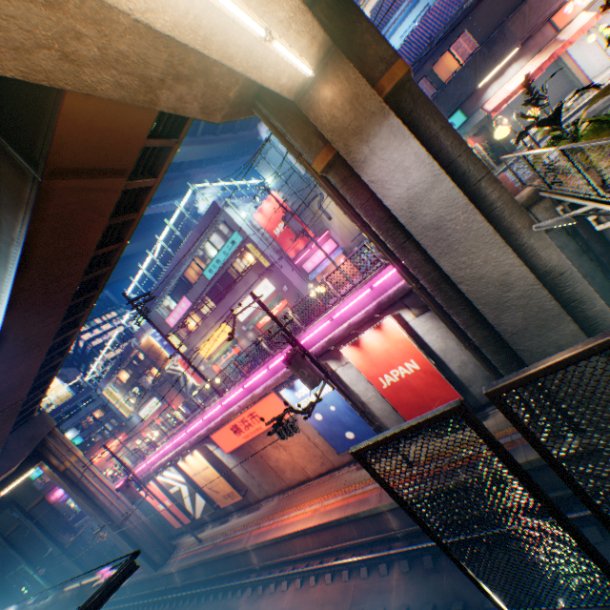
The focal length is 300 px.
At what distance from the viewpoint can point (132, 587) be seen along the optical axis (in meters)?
27.2

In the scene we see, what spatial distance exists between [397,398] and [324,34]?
12.1m

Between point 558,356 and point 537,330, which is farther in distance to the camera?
point 537,330

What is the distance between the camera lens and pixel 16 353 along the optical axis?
35.6 ft

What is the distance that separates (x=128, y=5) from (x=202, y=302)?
28723 mm

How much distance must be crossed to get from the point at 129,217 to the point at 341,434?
13247 mm

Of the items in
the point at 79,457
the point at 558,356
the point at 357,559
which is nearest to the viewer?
the point at 558,356

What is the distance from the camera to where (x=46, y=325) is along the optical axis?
10820 mm

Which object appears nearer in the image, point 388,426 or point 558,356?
point 558,356

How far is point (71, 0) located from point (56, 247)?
6204mm

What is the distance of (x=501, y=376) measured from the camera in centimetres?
1019

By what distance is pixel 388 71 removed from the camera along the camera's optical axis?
738 cm

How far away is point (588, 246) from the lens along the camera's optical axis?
9.18 meters

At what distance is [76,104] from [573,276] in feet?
37.8

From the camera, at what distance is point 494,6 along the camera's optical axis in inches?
619

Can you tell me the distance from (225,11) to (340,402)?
13.2m

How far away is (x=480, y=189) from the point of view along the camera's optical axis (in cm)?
768

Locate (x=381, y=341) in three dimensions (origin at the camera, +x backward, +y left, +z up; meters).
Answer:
(-12.07, -3.04, -1.45)

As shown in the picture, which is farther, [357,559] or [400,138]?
[357,559]

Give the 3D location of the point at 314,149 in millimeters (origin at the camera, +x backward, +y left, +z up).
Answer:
(-8609, -256, 4399)

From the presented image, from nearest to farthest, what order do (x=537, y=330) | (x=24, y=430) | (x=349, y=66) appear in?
(x=349, y=66)
(x=537, y=330)
(x=24, y=430)

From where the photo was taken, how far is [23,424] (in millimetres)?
23234

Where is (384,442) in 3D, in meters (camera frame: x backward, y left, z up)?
(-2.72, -0.71, -1.23)
